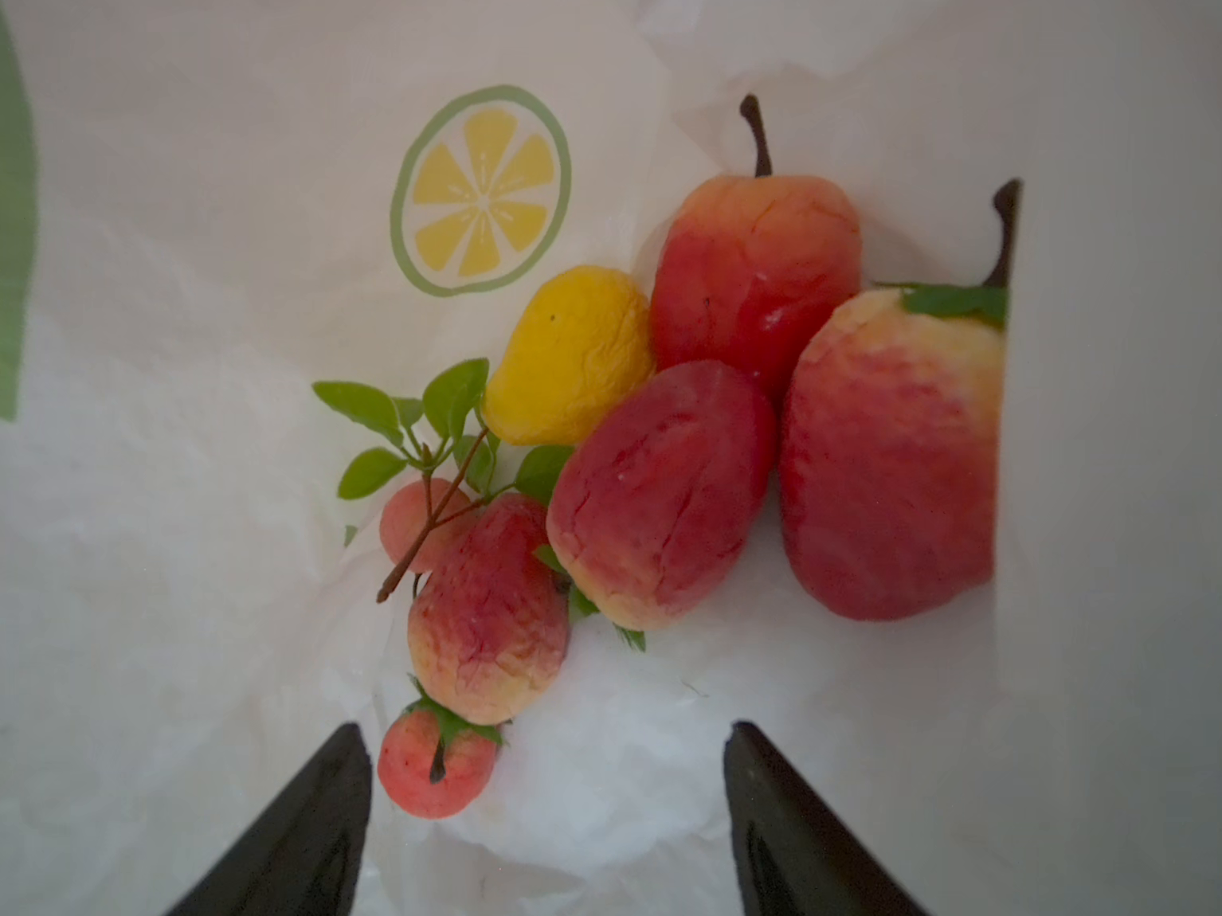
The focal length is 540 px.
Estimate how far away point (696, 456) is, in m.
0.125
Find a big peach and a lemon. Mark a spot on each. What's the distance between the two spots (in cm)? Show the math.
Big peach: at (892, 413), depth ≈ 11.2 cm
Lemon: at (579, 361), depth ≈ 17.3 cm
Offset in the image plane ≈ 6.4 cm
Depth offset = 17.3 − 11.2 = 6.1 cm
Total distance = √(offset in the image plane² + depth offset²) = √(6.4² + 6.1²) = 8.8 cm
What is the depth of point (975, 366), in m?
0.106
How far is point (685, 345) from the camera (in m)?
0.156
